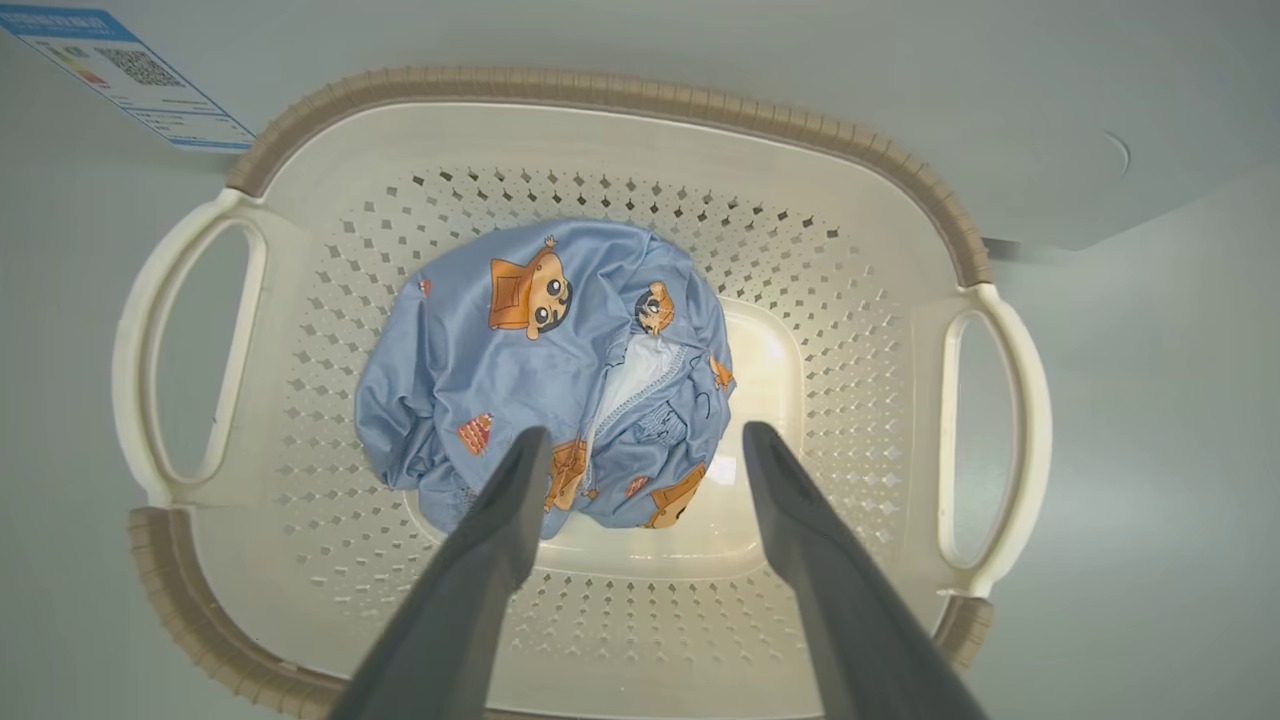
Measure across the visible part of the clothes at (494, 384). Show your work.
Physical size ≈ 20.6 cm
Edges: (354, 399), (732, 361)
Size in pixels = √((732 − 354)² + (399 − 361)²) = 380 px
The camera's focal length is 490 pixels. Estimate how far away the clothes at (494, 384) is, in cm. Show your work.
Distance = focal length × physical size / size in pixels = 490 × 20.6 / 380 = 26.6 cm
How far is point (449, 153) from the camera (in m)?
0.210
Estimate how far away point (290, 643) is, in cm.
16.8
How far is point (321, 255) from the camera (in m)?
0.206
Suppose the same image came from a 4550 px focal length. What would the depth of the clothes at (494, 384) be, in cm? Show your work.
Distance = focal length × physical size / size in pixels = 4550 × 20.6 / 380 = 246.7 cm
